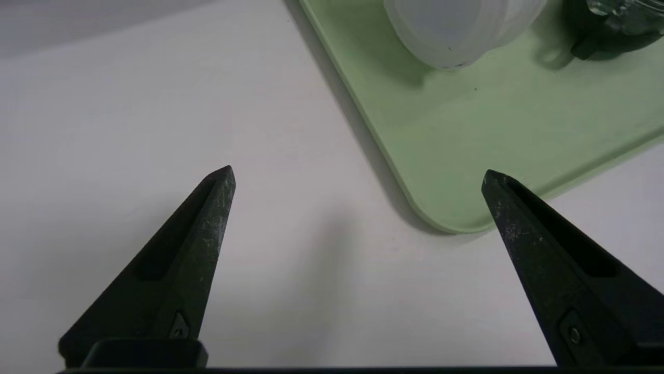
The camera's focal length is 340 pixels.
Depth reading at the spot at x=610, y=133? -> Roughly 233 mm.
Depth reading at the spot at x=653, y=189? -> Roughly 224 mm.
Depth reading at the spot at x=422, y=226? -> Roughly 201 mm.
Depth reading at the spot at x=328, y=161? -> Roughly 209 mm.
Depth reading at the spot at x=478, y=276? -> Roughly 194 mm.
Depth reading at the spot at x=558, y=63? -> Roughly 248 mm.
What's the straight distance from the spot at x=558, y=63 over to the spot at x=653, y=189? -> Roughly 108 mm.
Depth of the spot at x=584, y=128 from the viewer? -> Roughly 232 mm.
